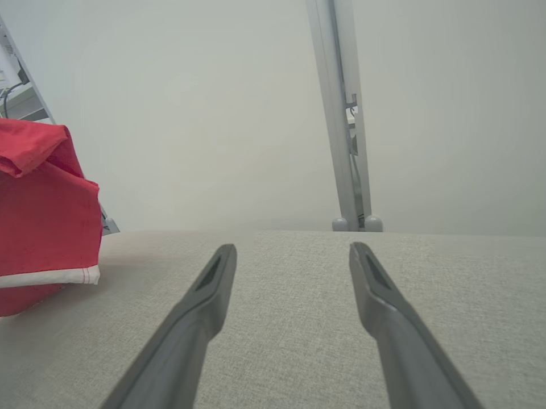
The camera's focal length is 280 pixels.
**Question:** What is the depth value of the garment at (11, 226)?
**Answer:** 31 centimeters

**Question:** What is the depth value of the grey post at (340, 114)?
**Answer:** 56 centimeters

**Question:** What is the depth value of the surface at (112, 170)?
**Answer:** 101 centimeters

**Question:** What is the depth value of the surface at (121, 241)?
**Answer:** 53 centimeters

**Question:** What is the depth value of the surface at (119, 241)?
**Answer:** 54 centimeters

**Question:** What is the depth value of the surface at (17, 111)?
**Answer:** 108 centimeters

